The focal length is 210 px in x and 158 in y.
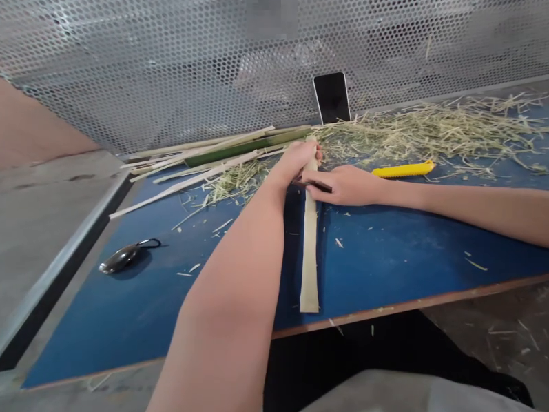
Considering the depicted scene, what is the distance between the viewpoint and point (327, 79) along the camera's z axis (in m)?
0.48

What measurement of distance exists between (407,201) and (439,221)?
0.201 ft

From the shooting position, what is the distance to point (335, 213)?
35.3 cm

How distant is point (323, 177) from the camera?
0.32 metres

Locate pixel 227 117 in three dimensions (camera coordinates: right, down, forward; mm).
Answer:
(-126, -323, 584)

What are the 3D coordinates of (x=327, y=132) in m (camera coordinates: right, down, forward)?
(0.143, -0.265, 0.542)

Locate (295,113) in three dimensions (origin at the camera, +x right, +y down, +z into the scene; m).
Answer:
(0.059, -0.340, 0.559)

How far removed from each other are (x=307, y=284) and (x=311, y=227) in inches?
3.95

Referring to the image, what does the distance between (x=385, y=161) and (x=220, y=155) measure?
0.40m

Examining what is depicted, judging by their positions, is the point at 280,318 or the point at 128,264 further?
the point at 128,264

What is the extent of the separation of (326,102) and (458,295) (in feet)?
1.89

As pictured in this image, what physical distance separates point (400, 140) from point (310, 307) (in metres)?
0.47

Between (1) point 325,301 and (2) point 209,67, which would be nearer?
(1) point 325,301

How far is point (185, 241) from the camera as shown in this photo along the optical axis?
0.41 metres

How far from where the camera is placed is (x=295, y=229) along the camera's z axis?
354mm

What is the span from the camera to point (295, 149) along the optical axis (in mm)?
409

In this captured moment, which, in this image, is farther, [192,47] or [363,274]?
[192,47]

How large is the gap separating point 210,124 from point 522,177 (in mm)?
720

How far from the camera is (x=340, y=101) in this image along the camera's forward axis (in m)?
0.51

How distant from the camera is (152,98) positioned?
53.3 centimetres

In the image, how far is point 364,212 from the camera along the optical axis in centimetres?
33.8

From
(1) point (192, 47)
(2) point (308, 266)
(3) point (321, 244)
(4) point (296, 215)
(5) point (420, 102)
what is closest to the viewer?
(2) point (308, 266)

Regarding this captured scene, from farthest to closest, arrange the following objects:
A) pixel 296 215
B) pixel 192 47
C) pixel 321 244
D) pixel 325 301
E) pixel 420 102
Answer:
pixel 420 102
pixel 192 47
pixel 296 215
pixel 321 244
pixel 325 301
